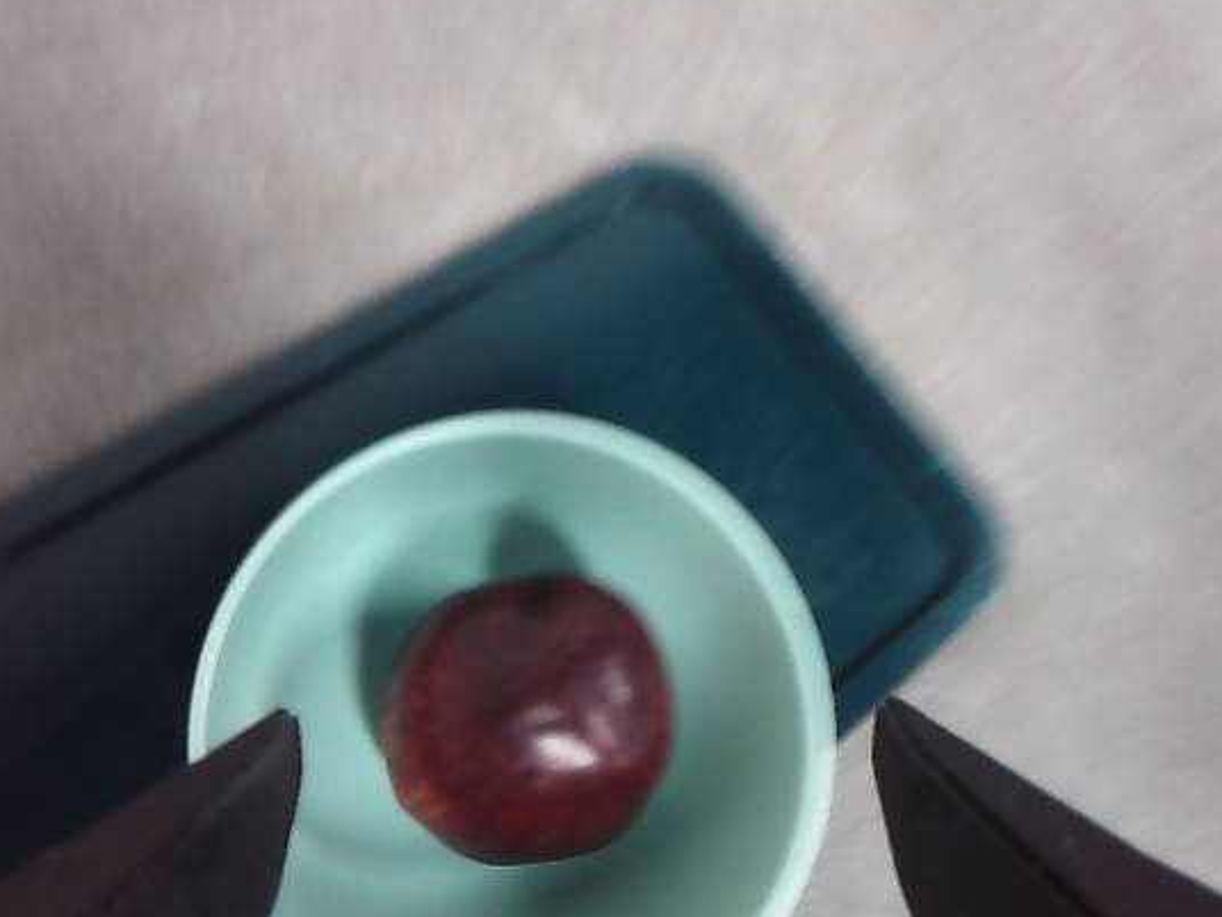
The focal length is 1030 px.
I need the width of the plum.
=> 62 millimeters
